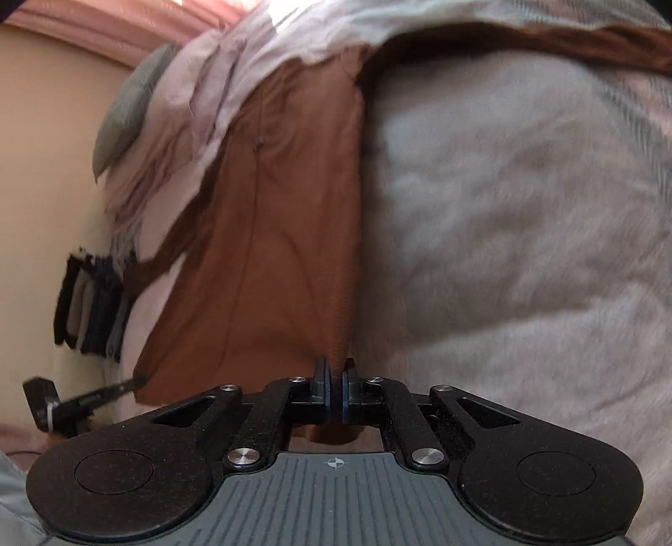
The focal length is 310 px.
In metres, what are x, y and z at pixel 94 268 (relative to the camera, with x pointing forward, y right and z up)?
(0.706, -0.689, 0.072)

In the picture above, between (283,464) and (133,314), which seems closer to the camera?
(283,464)

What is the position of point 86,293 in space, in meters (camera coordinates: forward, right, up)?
(0.708, -0.727, 0.000)

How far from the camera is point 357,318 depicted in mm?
270

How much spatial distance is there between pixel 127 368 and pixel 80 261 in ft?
1.093

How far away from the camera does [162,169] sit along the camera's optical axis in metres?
0.744

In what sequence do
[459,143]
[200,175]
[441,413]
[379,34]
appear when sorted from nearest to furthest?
1. [441,413]
2. [459,143]
3. [379,34]
4. [200,175]

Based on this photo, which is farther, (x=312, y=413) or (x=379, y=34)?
(x=379, y=34)

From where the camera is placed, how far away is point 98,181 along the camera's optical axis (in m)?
1.054

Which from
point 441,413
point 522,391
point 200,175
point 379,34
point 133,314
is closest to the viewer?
point 441,413

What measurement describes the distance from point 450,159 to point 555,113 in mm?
104

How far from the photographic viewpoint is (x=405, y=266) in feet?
0.809

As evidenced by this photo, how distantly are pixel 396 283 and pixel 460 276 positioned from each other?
0.178 ft

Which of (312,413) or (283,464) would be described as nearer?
(283,464)

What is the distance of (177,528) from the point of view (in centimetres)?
3.6

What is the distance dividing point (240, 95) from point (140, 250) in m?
0.537

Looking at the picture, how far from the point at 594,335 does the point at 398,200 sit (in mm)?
190

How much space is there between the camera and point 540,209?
0.182m

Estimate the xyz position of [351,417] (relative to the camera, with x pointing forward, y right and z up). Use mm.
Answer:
(93, 5, -39)

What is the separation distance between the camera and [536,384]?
0.168m

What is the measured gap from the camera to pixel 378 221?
27.1cm

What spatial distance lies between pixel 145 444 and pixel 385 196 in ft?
0.860

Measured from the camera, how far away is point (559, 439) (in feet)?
0.179
